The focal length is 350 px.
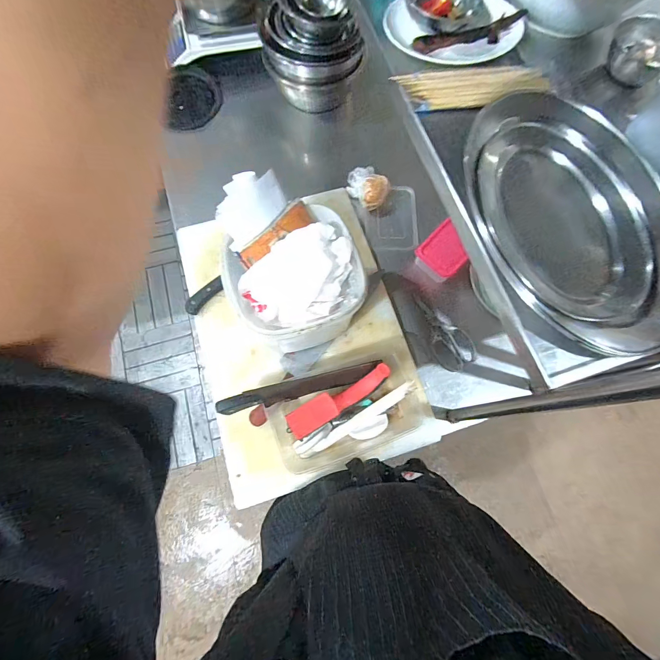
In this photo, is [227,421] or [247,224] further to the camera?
[227,421]

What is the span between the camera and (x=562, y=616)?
0.279m

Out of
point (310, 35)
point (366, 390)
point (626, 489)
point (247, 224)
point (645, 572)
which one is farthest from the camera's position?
point (626, 489)

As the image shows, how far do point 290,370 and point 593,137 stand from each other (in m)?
0.595

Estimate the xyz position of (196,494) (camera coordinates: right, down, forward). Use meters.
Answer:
(-0.526, 0.648, 1.366)

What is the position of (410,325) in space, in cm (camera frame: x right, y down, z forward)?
(16.7, -0.9, 72.4)

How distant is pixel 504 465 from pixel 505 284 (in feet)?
4.157

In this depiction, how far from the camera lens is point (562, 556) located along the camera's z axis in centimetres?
130.9

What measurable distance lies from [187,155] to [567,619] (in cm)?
117.7

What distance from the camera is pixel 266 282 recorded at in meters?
0.565

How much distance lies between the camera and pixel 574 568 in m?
1.292

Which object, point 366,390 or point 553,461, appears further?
point 553,461

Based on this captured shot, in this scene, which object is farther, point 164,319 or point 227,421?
point 164,319

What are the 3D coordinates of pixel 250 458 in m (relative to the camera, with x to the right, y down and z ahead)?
(-0.147, 0.238, 0.641)

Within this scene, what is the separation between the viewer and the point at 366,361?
63.7cm

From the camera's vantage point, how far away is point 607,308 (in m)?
0.393

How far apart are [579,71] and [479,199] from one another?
0.386 metres

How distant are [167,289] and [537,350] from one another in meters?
1.496

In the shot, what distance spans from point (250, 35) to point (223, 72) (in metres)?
0.114

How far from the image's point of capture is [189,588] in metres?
1.250

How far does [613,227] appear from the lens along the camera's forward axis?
449 mm

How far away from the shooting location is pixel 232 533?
4.448ft

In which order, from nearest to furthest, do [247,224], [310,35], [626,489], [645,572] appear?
[247,224], [310,35], [645,572], [626,489]
